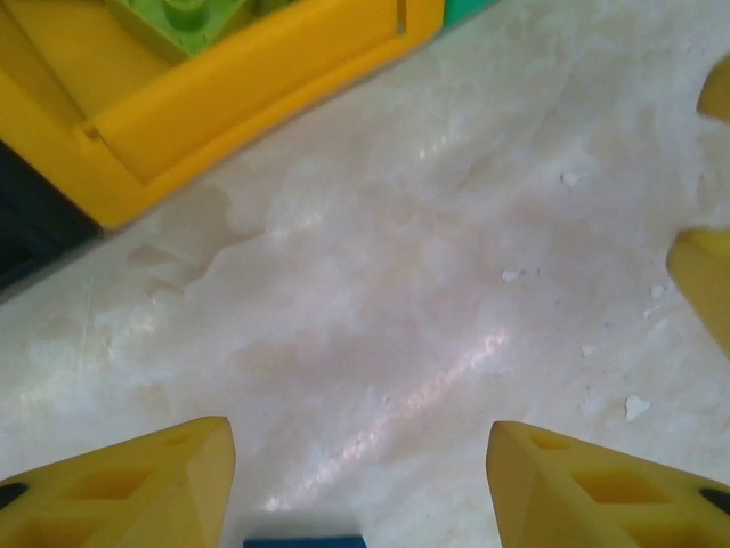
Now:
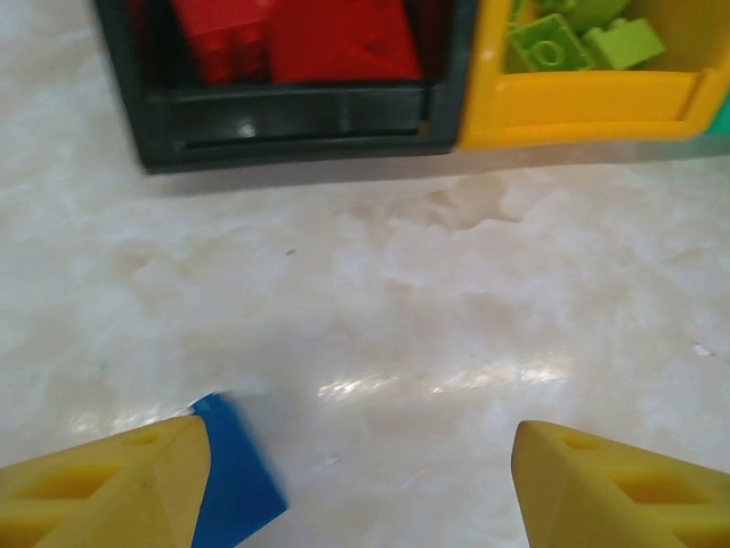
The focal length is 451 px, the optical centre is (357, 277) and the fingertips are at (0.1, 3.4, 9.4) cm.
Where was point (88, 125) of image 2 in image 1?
out of view
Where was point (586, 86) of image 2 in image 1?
[232, 63]
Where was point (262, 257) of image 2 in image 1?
out of view
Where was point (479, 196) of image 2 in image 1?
[198, 226]
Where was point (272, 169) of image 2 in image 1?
out of view
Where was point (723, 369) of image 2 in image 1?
[535, 283]
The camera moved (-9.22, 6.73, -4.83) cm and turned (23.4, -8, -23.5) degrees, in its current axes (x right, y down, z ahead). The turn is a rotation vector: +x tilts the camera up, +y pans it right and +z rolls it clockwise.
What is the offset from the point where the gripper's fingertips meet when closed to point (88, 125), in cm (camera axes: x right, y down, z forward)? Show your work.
Same point in image 1: out of view, so can't triangulate
Depth by eye ≈ 18.7 cm
Right of the camera ≈ -11.3 cm
Down from the camera ≈ -6.4 cm
Offset = (right, down, depth) − fingertips = (-11.3, -6.4, 18.7) − (0.1, 3.4, 9.4) = (-11.4, -9.8, 9.3) cm
Between the fingers? no
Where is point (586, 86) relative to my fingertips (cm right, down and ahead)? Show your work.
Same point in image 1: (232, 63)
Lens distortion: small
With the camera's turn undone = (232, 63) rotated by (-23.4, 8, 23.5) degrees = (355, 244)
Shift in x = 355 − 586 = -231 px
Pixels from centre = 355 − 357 = -2 px
Depth = (focal length × move right − pixels from centre × move ahead) / shift = (451 × (-9.22) − (-2) × (-4.83)) / (-231) = (-4158.22 − 9.66) / (-231) = -4167.88 / (-231) = 18.0 cm
Right of the camera ≈ 9.2 cm
Down from the camera ≈ -7.8 cm
Offset = (right, down, depth) − fingertips = (9.2, -7.8, 18.0) − (0.1, 3.4, 9.4) = (9.1, -11.2, 8.6) cm
Between the fingers? no
